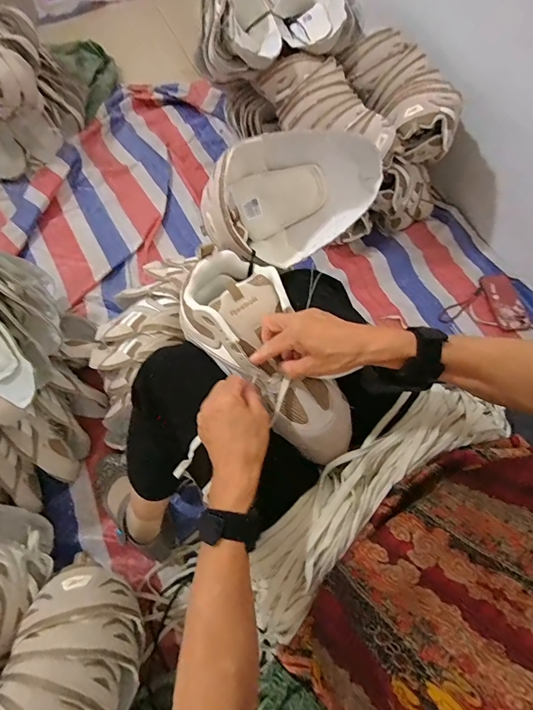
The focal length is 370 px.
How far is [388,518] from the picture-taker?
1.146 feet

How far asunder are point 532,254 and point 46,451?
1108 mm

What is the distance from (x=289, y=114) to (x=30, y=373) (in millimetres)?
758

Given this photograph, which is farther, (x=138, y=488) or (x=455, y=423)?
(x=138, y=488)

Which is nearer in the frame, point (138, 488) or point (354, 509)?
point (354, 509)

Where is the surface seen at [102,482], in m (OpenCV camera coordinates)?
(-0.311, 0.242, 0.707)

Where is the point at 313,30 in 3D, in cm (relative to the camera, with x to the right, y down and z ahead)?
(11.2, -77.2, 88.4)

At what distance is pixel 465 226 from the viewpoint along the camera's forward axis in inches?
39.20

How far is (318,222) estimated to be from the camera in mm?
553

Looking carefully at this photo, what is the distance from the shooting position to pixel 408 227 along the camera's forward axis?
3.240ft

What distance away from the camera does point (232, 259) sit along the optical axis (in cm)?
45.2

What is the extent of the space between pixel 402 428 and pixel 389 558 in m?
0.153

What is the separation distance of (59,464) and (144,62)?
1.609 m

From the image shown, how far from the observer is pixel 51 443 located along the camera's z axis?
0.689 m

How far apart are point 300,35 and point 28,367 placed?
95.7 centimetres

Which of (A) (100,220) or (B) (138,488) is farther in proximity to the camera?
(A) (100,220)

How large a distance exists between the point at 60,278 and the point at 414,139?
2.941ft

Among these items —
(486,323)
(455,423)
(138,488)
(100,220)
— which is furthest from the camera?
(100,220)

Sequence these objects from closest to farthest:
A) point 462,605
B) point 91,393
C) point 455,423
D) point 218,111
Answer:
point 462,605, point 455,423, point 91,393, point 218,111

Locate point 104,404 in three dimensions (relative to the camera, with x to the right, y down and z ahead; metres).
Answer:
(-0.327, 0.100, 0.754)

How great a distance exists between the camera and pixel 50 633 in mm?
488

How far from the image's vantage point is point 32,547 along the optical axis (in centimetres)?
59.6

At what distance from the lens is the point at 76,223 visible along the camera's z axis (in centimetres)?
102.9
